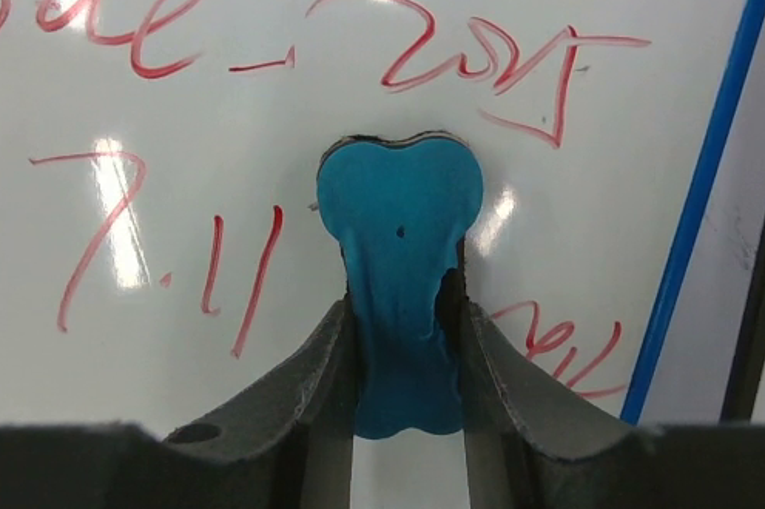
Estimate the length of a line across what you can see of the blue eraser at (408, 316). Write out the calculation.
Actual span ≈ 6.5 cm
Opposite edges: (396, 142), (416, 428)
Apparent span = √((416 − 396)² + (428 − 142)²) = 287 px
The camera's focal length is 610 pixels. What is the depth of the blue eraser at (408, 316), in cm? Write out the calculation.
Distance from the camera = focal length × actual span / apparent span = 610 × 6.5 / 287 = 13.8 cm
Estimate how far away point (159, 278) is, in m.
0.154
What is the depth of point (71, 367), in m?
0.162
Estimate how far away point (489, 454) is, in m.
0.083
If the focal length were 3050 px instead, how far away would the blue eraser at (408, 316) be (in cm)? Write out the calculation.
Distance from the camera = focal length × actual span / apparent span = 3050 × 6.5 / 287 = 69.1 cm
